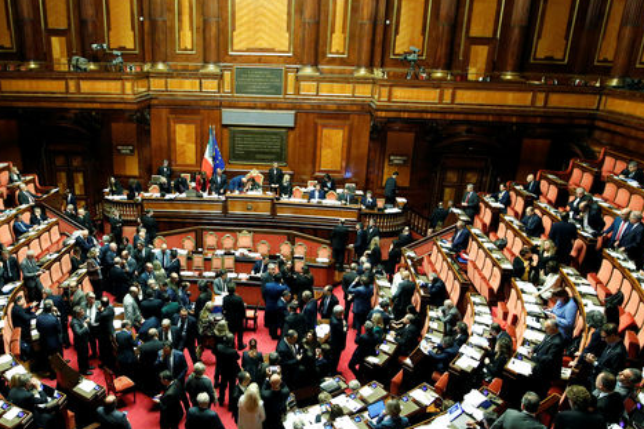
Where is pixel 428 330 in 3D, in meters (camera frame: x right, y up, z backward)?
(1.59, -1.79, -8.38)

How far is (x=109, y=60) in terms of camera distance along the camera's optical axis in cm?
1633

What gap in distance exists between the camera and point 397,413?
595cm

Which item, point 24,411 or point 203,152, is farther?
point 203,152

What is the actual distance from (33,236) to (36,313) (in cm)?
262

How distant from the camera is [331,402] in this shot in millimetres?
6671

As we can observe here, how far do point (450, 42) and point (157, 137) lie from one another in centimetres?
923

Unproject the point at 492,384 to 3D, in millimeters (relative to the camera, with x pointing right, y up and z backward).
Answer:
(2021, -2049, -6622)

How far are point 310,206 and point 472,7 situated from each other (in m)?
7.84

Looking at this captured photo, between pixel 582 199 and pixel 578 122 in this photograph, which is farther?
pixel 578 122

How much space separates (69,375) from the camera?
6.49 m

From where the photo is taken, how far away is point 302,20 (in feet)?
53.6

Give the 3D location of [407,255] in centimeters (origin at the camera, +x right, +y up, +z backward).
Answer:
(184, -93, -1211)

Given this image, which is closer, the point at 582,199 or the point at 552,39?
the point at 582,199

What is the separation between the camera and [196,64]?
16416mm

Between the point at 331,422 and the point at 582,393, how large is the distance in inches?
108

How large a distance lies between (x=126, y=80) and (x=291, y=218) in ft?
20.3

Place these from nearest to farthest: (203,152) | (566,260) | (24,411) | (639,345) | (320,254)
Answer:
(24,411), (639,345), (566,260), (320,254), (203,152)

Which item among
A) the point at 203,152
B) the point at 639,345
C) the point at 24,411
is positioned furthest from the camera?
the point at 203,152

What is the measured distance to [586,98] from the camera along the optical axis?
14889 mm

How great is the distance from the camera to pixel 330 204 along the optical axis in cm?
1413

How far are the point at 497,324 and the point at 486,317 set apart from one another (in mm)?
405

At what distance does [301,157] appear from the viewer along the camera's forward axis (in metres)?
16.8
